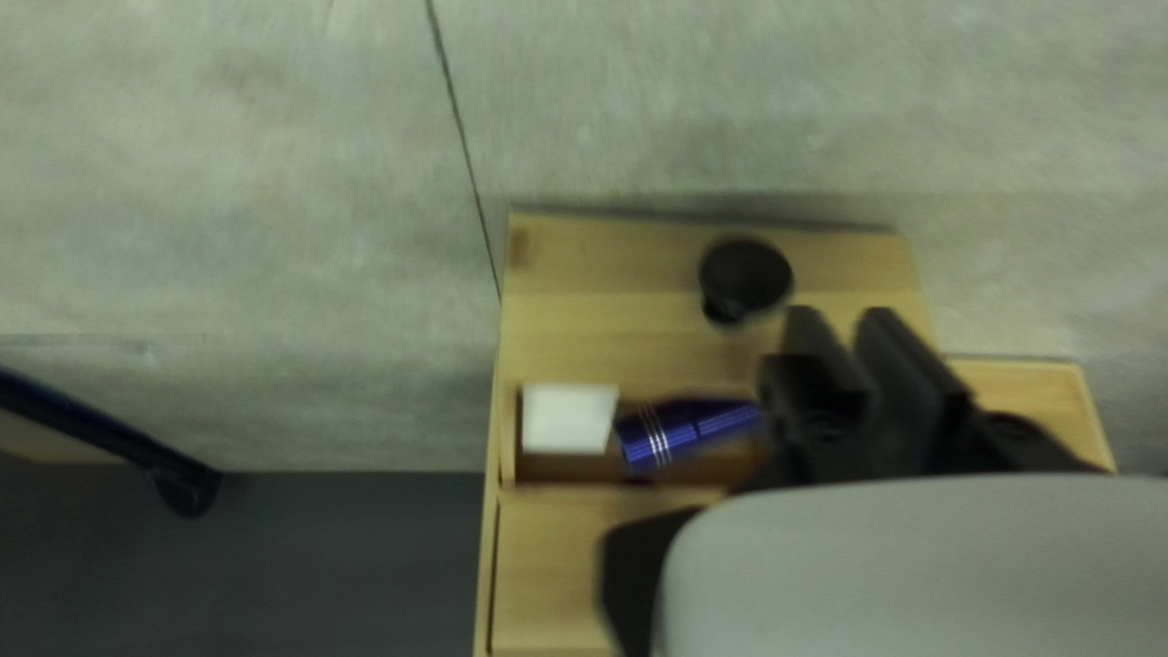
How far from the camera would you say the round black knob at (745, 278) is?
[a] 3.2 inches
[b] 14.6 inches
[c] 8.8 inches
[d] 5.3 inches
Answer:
c
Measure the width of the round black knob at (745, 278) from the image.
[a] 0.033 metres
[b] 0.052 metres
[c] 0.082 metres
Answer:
a
